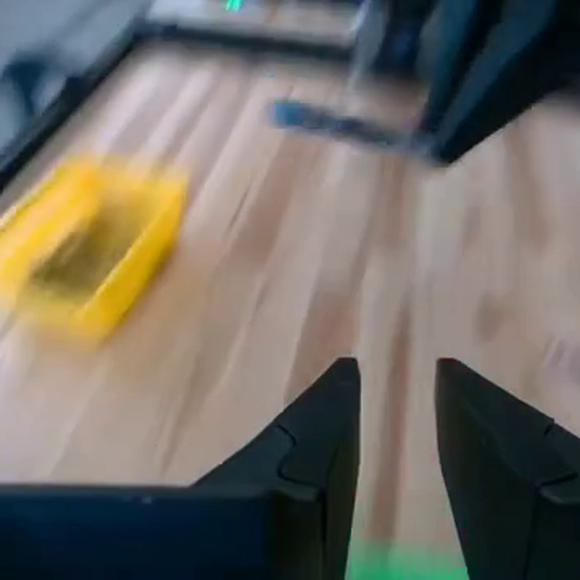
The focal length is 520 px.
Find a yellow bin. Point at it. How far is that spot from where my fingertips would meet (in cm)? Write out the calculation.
Where the fingertips would meet: pixel (403, 385), depth ~ 11.0 cm
Yellow bin: pixel (63, 263), depth ~ 43.0 cm
Forward = object depth - fingertip depth = 43.0 - 11.0 = 32.0 cm
Right of the fingertips ~ -25.1 cm
Down from the fingertips ~ -4.5 cm
Distance = sqrt(forward**2 + right**2 + down**2) = sqrt(32.0**2 + (-25.1)**2 + (-4.5)**2) = 40.9 cm
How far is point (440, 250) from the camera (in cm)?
49.6
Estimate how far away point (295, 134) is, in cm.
61.0
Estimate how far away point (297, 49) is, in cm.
72.7
